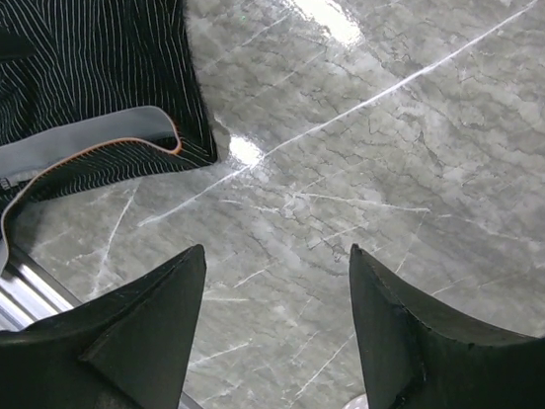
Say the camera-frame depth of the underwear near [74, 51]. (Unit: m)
about 0.300 m

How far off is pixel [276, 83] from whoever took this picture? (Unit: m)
about 0.267 m

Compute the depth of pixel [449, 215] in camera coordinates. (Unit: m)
about 0.257 m

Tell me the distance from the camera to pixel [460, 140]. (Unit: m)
about 0.244 m

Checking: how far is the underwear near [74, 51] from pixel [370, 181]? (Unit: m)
about 0.242 m

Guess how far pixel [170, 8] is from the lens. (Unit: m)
about 0.273 m

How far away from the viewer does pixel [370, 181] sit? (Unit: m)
about 0.265 m

